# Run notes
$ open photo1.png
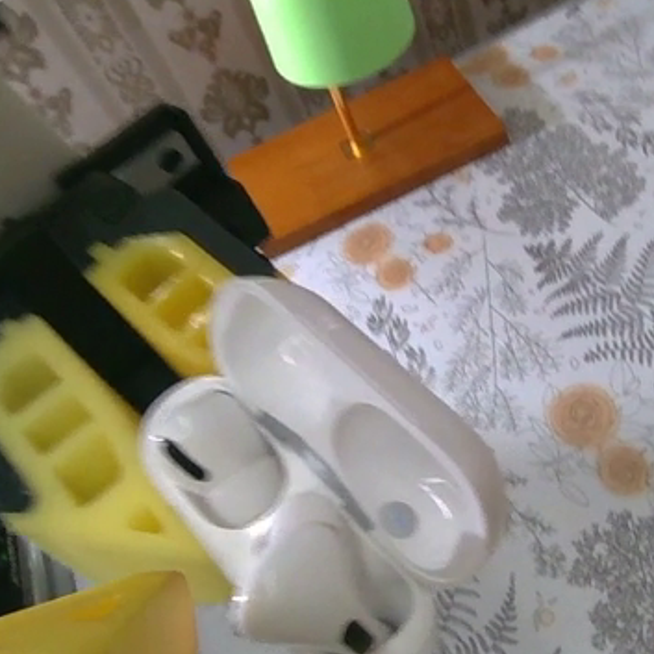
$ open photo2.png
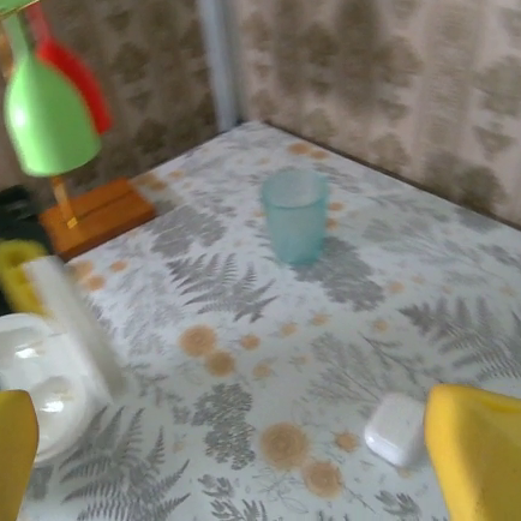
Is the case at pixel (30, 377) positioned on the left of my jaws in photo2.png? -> Yes.
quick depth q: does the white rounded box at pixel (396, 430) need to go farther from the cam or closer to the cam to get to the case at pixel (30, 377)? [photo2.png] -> Closer.
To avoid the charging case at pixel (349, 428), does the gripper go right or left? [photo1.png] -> Right.
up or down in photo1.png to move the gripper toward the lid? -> Up.
